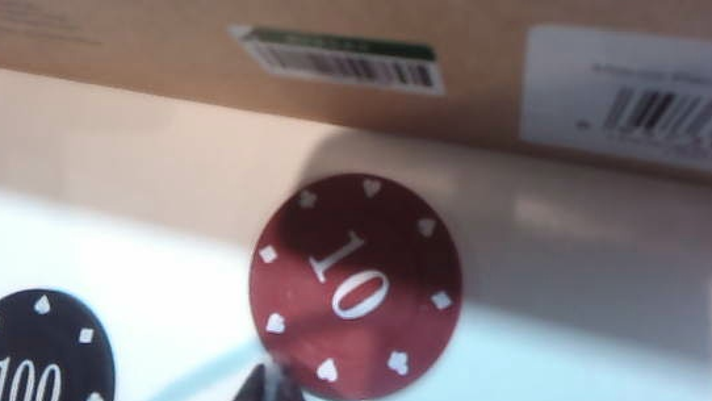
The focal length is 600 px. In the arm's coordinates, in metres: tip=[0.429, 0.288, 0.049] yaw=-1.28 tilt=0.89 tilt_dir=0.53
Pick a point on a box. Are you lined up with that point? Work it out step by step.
Box: at (164, 5)
Where the gripper would land if it went straight down: (292, 364)
Offset right in the image ≈ -0.003 m
Offset up in the image ≈ 0.046 m
Image right, in the arm's axes = (cos(yaw), sin(yaw)) = (cos(-1.28), sin(-1.28)) = (0.287, -0.958)
Image up, in the arm's axes = (-sin(yaw), cos(yaw)) = (0.958, 0.287)
Move = offset right * image right + offset up * image up = -0.003 * (0.287, -0.958) + 0.046 * (0.958, 0.287) = (0.043, 0.016) m
Target = tip + move = (0.429, 0.288) + (0.043, 0.016) = (0.472, 0.304) m
Distance to move = sqrt(0.043^2 + 0.016^2) = 0.046 m
Lined up (within 0.02 m)? 0.046 >= 0.02, so no
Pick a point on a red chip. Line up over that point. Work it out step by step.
Red chip: at (356, 287)
Where the gripper would land if it went straight down: (292, 364)
Offset right in the image ≈ 0.011 m
Offset up in the image ≈ 0.013 m
Image right, in the arm's axes = (cos(yaw), sin(yaw)) = (cos(-1.28), sin(-1.28)) = (0.287, -0.958)
Image up, in the arm's axes = (-sin(yaw), cos(yaw)) = (0.958, 0.287)
Move = offset right * image right + offset up * image up = 0.011 * (0.287, -0.958) + 0.013 * (0.958, 0.287) = (0.016, -0.007) m
Target = tip + move = (0.429, 0.288) + (0.016, -0.007) = (0.445, 0.281) m
Distance to move = sqrt(0.016^2 + (-0.007)^2) = 0.017 m
Lined up before moving (within 0.02 m)? 0.017 < 0.02, so yes
